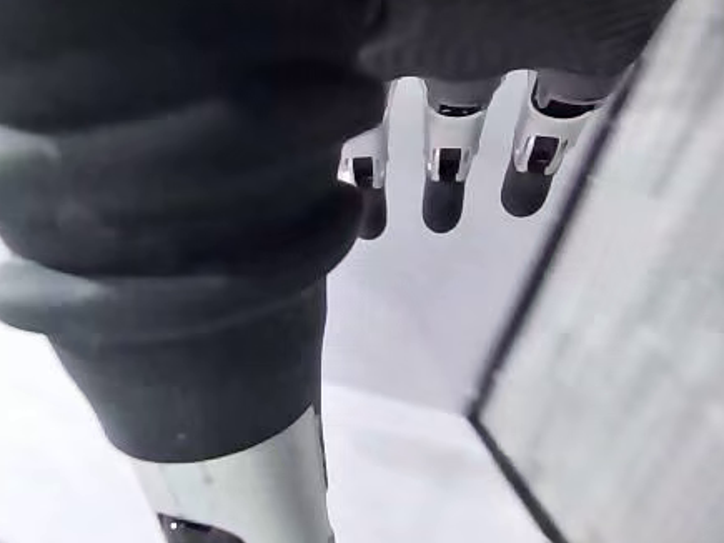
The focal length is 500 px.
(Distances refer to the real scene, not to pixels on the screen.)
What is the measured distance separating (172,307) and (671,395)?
965mm

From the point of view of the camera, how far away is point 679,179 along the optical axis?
93.7cm

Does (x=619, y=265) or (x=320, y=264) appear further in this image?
(x=619, y=265)

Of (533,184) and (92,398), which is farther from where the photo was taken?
(533,184)

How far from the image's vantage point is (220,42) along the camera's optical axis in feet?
0.158

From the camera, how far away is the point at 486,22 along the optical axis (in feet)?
0.240

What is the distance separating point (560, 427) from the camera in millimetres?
1046

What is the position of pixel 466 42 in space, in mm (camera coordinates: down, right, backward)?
(-33, 15, -77)

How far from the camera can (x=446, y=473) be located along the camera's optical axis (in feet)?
3.131

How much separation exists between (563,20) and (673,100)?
1130mm

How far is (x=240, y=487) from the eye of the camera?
0.067 m

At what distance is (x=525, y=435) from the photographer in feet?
3.736

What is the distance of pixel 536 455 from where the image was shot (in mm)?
1084

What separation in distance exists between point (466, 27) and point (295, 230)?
0.128 feet

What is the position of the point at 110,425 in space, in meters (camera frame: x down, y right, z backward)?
(0.020, -0.033, -0.064)

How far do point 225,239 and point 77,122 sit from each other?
0.017 metres

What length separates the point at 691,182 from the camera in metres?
0.910

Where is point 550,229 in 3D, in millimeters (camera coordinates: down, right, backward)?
(-104, 471, -1268)

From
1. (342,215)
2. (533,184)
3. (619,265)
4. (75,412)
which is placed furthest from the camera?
(619,265)

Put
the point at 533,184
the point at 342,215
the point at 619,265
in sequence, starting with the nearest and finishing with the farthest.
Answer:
the point at 342,215, the point at 533,184, the point at 619,265

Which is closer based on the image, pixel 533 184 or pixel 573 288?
pixel 533 184

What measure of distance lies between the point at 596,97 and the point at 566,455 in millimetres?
1041

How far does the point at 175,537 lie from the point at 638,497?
97.7 cm
